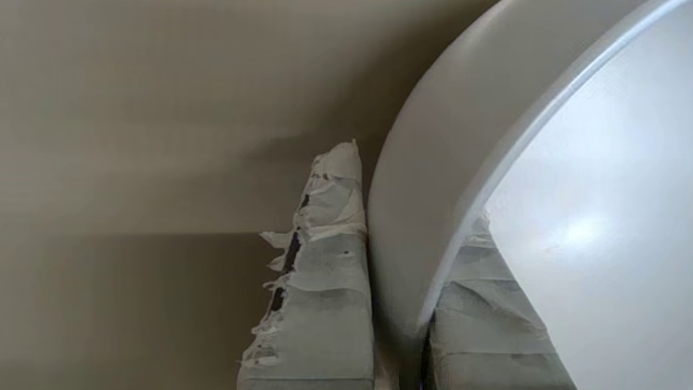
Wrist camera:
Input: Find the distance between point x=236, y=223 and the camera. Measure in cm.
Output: About 16.0 centimeters.
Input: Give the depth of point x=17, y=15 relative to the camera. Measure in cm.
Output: About 12.7 centimeters.
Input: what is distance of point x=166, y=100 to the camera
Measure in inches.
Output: About 5.6 inches.
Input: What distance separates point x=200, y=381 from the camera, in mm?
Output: About 178 millimeters.
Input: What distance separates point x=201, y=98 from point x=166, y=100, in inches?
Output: About 0.3 inches.
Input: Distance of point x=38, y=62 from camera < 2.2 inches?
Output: No.
